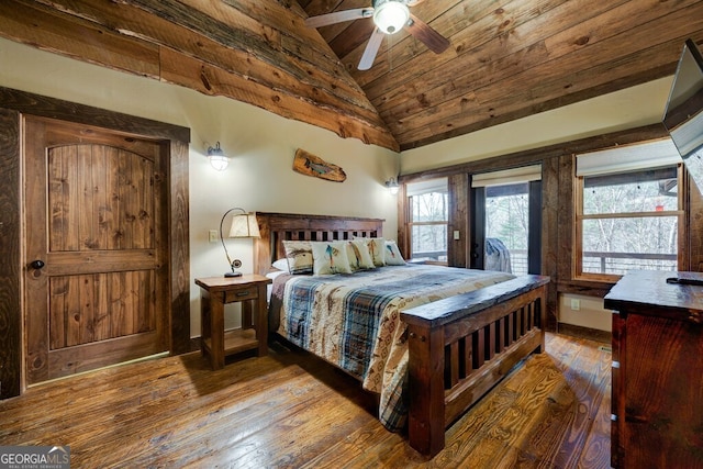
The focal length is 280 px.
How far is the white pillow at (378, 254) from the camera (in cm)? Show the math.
Edges: (375, 238), (378, 267)
Physical span: about 35.5 cm
Span in pixels = sqrt((378 - 375)^2 + (267 - 238)^2) = 29 px
Distance from the camera = focal length * physical span / span in pixels = 280 * 35.5 / 29 = 342.8 cm
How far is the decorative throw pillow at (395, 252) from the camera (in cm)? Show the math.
Edges: (394, 240), (394, 265)
Physical span: about 31.8 cm
Span in pixels = 265 - 240 = 25 px
Distance from the camera = focal length * physical span / span in pixels = 280 * 31.8 / 25 = 356.2 cm
